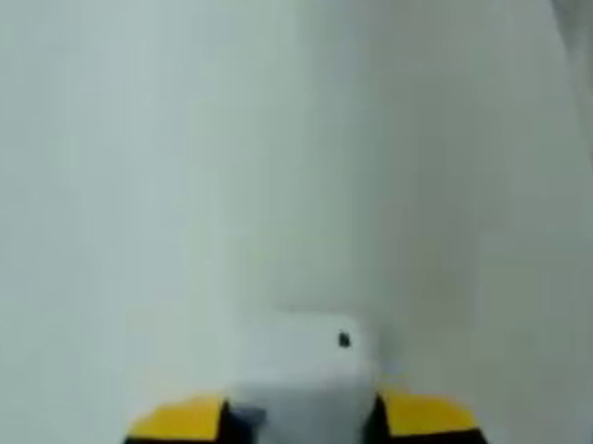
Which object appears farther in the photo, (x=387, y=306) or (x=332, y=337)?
(x=387, y=306)

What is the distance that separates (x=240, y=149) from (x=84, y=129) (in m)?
0.060

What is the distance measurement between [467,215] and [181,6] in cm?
12.8

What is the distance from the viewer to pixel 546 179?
135 mm

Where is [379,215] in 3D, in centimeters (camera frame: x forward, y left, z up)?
(13.4, -2.7, 0.2)

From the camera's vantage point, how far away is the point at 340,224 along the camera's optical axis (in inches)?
5.28

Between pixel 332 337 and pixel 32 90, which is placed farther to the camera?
pixel 32 90

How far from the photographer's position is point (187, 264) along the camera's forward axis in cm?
13.4

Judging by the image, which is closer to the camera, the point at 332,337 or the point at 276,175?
the point at 332,337

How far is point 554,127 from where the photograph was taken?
136 millimetres

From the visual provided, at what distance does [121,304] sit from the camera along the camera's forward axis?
0.133m

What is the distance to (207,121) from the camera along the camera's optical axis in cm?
13.5

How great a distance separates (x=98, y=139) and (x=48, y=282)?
56 millimetres

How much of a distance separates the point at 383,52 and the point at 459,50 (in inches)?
1.17

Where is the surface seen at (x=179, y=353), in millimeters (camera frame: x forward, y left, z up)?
(132, 39, -45)

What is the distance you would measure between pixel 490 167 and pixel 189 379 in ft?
0.419

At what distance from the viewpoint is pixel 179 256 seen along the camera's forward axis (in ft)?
0.438

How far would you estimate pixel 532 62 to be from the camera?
137 mm

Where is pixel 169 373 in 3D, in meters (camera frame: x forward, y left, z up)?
(0.132, 0.043, -0.052)

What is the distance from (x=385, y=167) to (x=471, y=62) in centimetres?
5.4

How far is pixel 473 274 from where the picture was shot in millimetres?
133
